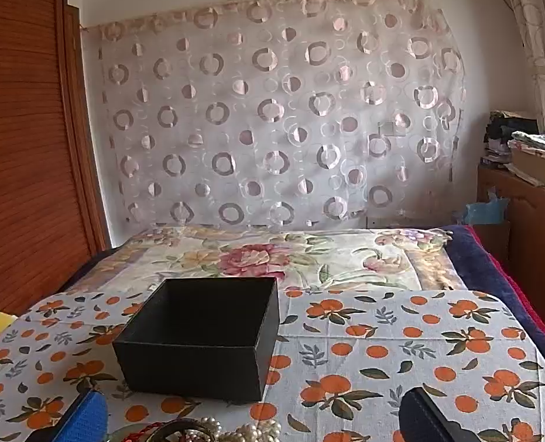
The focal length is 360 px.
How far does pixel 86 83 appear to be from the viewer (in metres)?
2.132

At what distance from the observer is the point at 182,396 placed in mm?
277

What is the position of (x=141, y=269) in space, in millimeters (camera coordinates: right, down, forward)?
(-458, 159, 1198)

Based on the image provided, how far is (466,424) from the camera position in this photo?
0.710 ft

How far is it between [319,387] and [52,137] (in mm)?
1328

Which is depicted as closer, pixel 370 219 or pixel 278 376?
pixel 278 376

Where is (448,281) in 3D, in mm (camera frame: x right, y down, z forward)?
(551, 167, 1024)

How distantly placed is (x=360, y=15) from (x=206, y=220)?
64.75 inches

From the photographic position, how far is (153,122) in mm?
2190

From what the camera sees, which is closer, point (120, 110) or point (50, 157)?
point (50, 157)

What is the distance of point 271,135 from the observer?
2.150 metres

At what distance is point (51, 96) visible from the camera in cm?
115.1

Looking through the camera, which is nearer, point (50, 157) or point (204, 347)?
point (204, 347)

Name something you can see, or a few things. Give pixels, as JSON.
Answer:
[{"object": "open black box", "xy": [204, 343]}]

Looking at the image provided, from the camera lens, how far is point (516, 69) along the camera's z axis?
1.813 meters

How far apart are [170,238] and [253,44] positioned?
1303 mm

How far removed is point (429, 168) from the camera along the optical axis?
2.057m

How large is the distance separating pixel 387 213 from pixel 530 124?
3.597 ft
